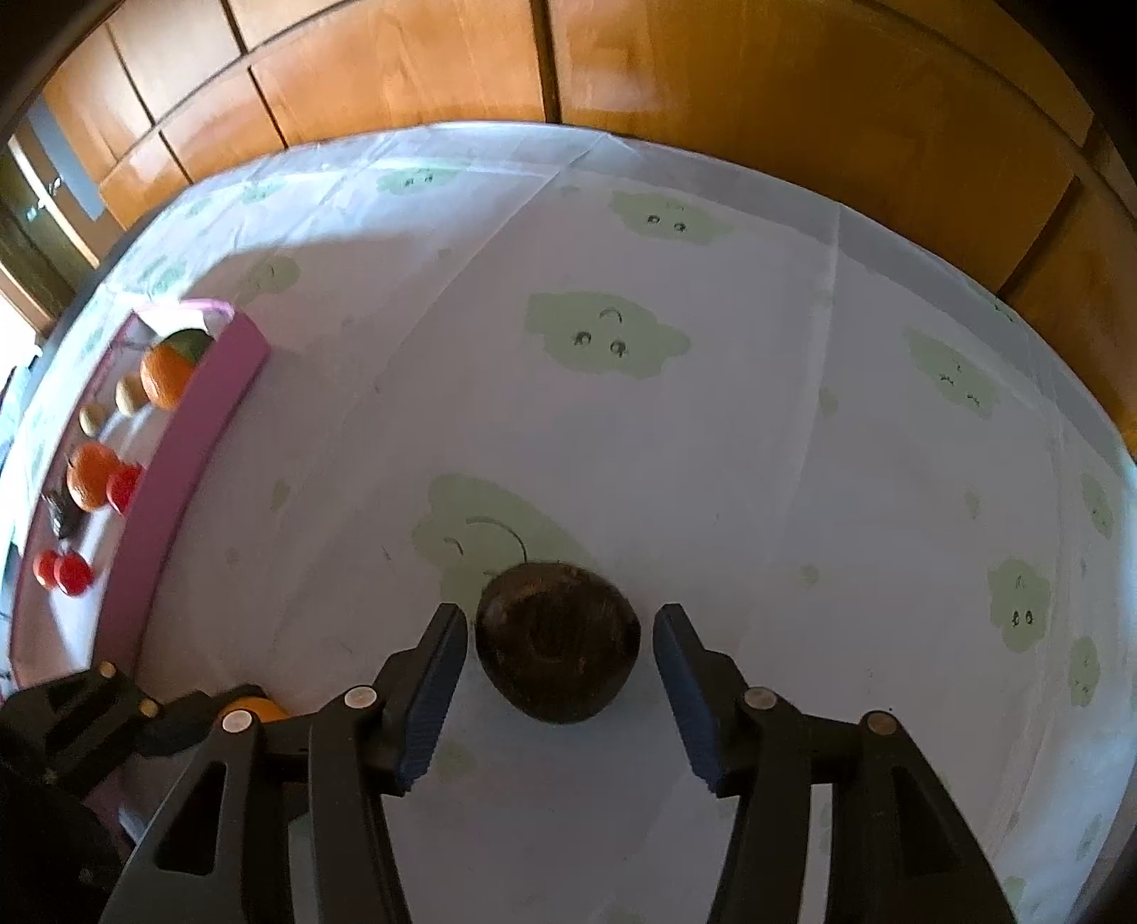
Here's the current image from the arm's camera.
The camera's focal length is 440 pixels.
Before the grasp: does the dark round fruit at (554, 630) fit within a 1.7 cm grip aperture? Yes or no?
no
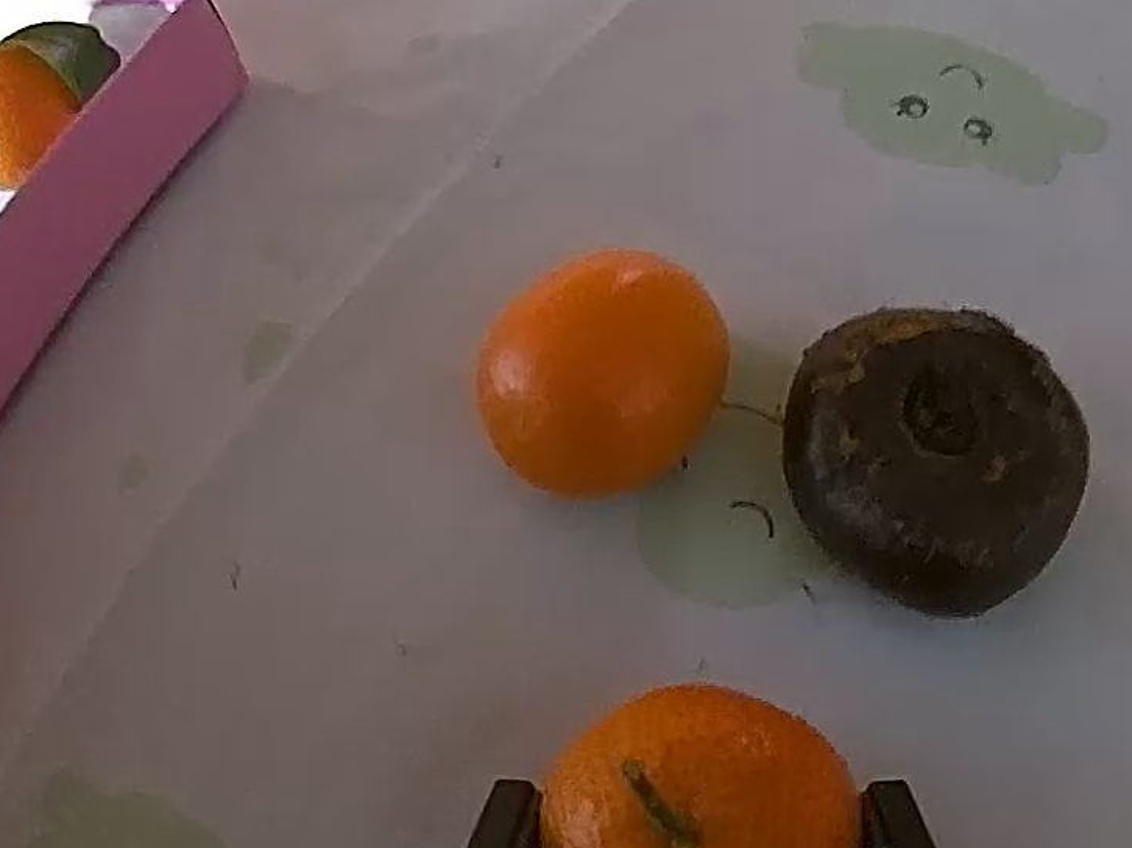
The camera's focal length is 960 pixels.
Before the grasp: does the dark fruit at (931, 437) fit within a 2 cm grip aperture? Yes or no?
no
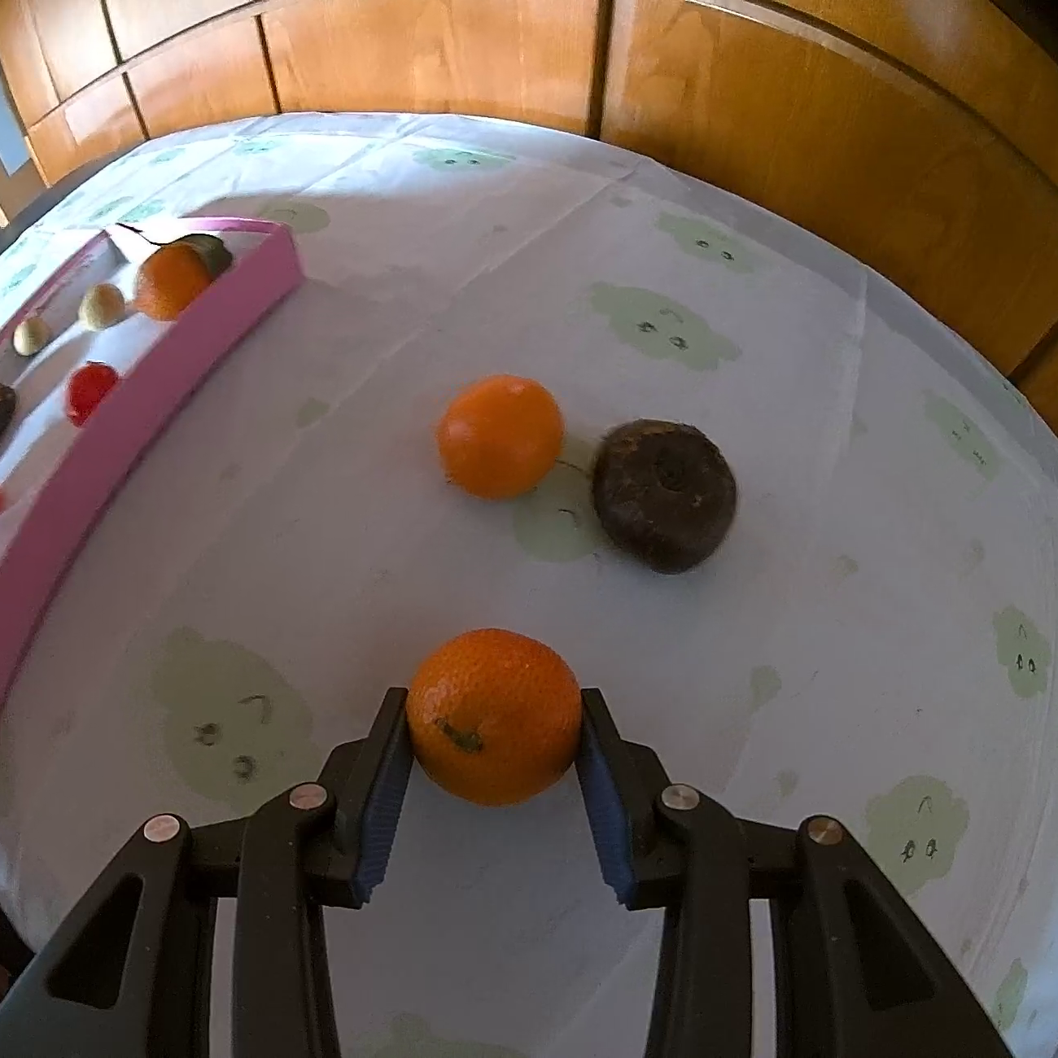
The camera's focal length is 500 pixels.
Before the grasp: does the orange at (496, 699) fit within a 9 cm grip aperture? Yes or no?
yes
